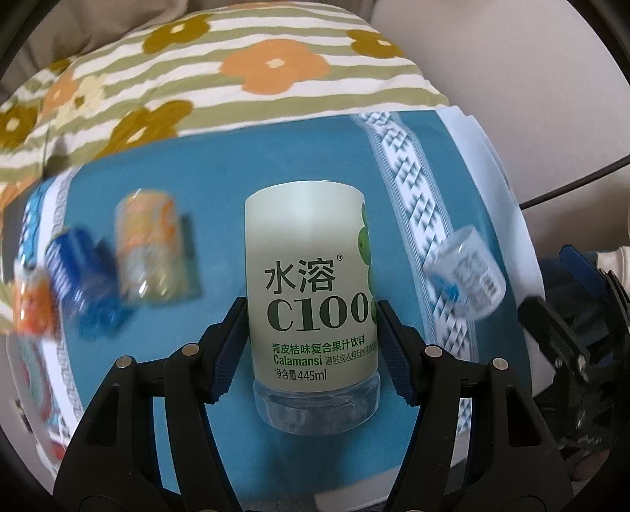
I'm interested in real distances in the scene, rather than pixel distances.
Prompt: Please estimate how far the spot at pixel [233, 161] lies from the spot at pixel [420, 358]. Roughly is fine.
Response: Estimated: 23 cm.

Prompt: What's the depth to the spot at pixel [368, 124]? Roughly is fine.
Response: Its depth is about 28 cm.

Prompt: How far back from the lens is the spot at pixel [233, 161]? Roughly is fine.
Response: Close to 23 cm.

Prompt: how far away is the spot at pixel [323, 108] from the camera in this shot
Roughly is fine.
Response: Looks like 50 cm.

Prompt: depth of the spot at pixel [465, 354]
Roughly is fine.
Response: It's 21 cm away.

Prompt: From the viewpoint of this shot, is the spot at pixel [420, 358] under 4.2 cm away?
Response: No

